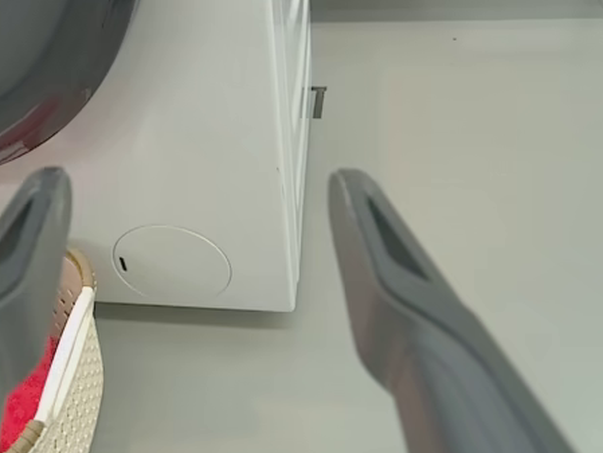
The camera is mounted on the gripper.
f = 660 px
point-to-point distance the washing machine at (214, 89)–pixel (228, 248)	16 cm
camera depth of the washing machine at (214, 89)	46 cm
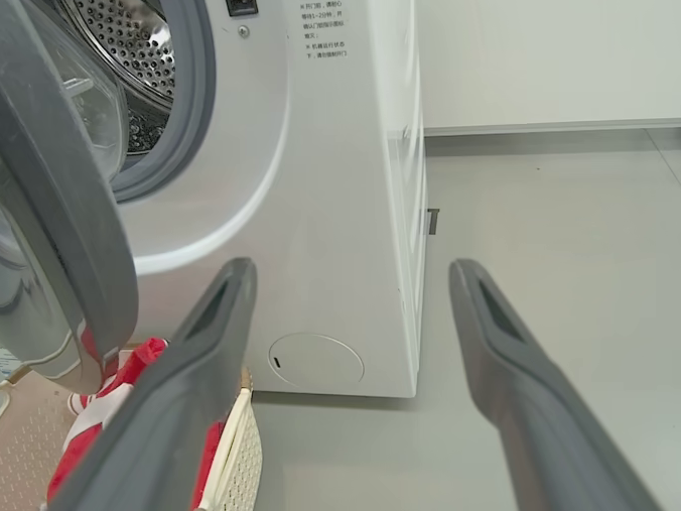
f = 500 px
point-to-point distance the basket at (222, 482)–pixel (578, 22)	89 cm
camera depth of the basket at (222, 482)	40 cm
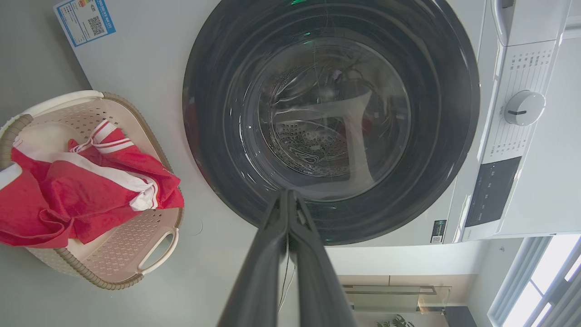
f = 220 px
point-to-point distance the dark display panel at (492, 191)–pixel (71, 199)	68 cm
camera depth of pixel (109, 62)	37 cm
